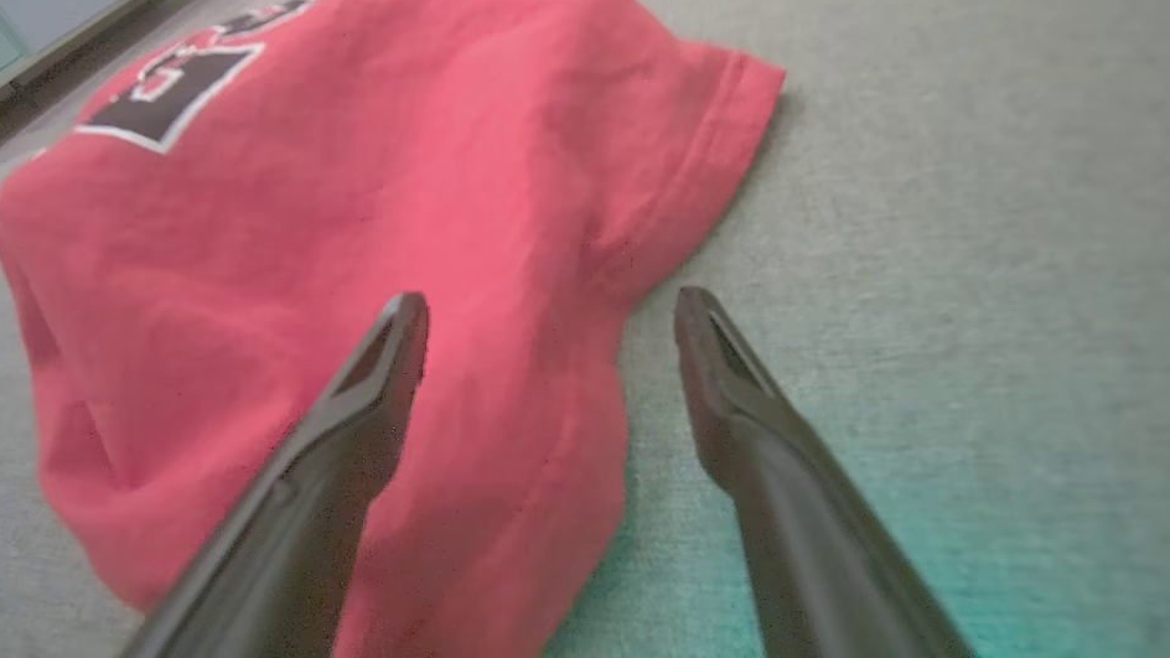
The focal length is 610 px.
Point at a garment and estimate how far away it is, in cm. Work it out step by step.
Location: (450, 133)
Edges: (27, 164), (618, 385)
Size in pixels = sqrt((618 - 27)^2 + (385 - 164)^2) = 631 px
Physical size ≈ 14.1 cm
Distance from the camera = focal length * physical size / size in pixels = 610 * 14.1 / 631 = 13.6 cm
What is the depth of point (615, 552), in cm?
10.7
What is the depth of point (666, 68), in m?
0.162
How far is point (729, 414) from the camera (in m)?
0.082
